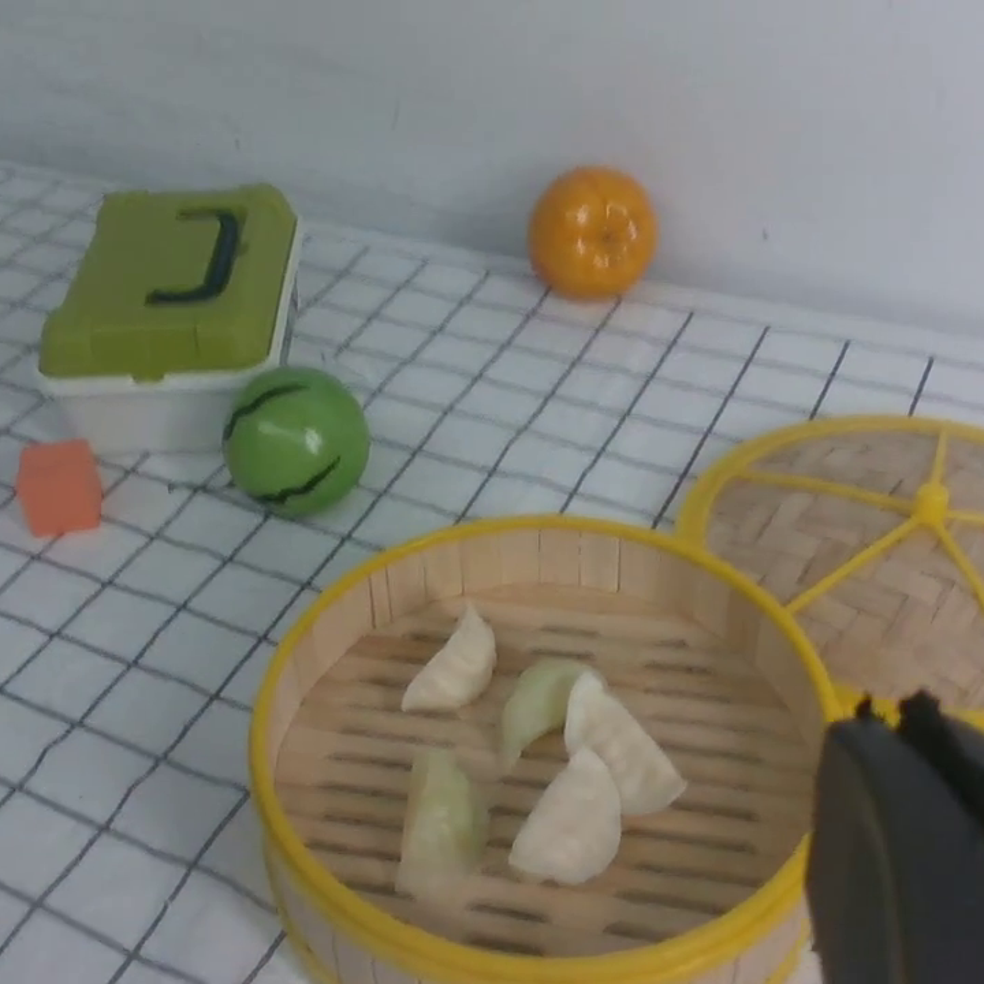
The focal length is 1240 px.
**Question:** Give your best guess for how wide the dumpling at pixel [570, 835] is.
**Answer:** 1.3 in

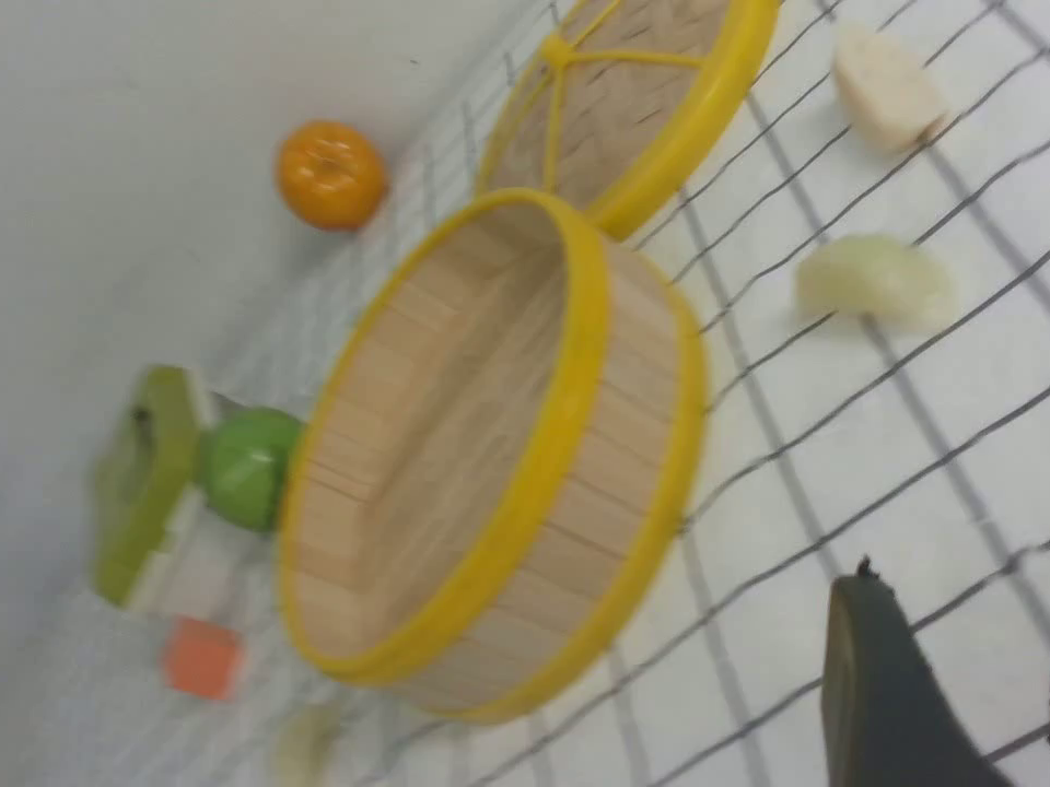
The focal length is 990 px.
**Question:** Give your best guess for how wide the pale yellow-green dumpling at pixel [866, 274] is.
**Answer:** 1.0 in

